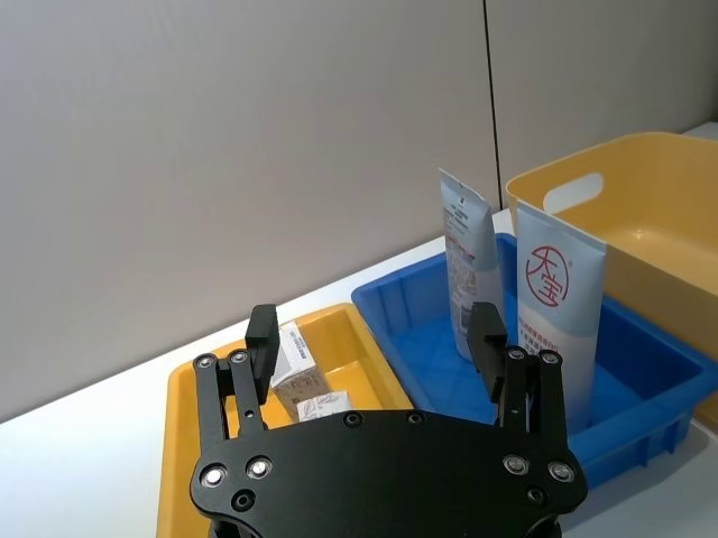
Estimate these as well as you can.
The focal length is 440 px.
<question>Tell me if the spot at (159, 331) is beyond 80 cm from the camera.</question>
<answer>Nope.</answer>
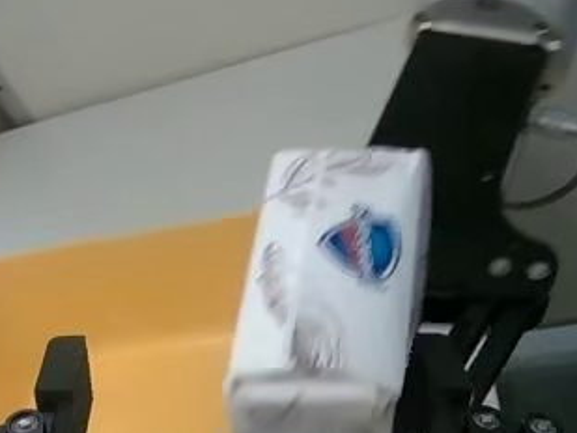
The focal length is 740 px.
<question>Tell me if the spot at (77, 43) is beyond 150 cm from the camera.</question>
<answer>Nope.</answer>
